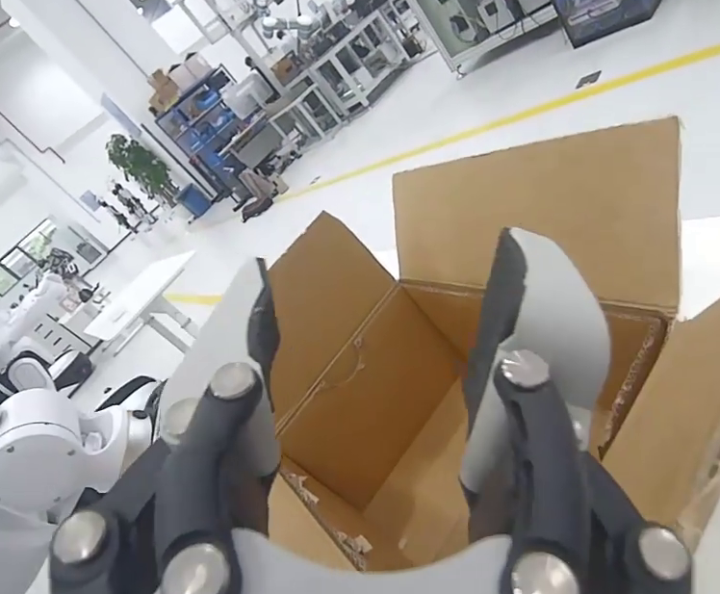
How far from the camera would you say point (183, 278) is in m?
4.73

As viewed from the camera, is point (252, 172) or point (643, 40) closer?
point (643, 40)

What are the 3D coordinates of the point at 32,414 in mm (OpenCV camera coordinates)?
(-289, 103, 422)

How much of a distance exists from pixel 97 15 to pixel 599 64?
6.25 meters

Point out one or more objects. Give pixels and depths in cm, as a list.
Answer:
- open box (533, 201): 37.0 cm

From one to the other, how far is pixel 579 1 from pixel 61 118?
814.5 centimetres

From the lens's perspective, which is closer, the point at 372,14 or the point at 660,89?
the point at 660,89

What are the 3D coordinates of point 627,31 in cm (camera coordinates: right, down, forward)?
(143.3, -143.1, 225.4)

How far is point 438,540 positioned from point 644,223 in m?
0.36

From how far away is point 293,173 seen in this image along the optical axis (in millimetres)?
4980

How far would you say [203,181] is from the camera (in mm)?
6232

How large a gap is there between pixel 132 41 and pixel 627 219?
7.27 metres

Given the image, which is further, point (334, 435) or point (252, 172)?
point (252, 172)

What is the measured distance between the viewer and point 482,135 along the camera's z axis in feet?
8.37

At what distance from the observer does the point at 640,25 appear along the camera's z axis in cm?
220.2

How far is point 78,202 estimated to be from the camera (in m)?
7.78

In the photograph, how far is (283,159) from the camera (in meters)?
5.37

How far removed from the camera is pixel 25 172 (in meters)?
7.64
